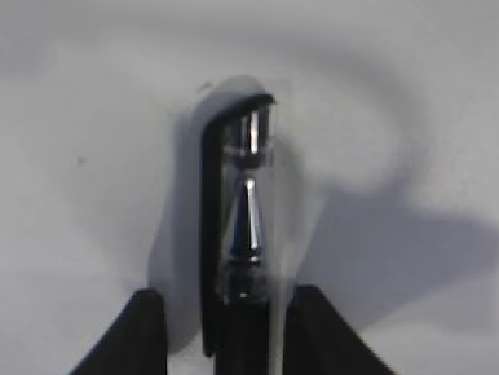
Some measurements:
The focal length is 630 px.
fingertips to the pen at 237,145 under 5cm? Return a boolean. Answer: True
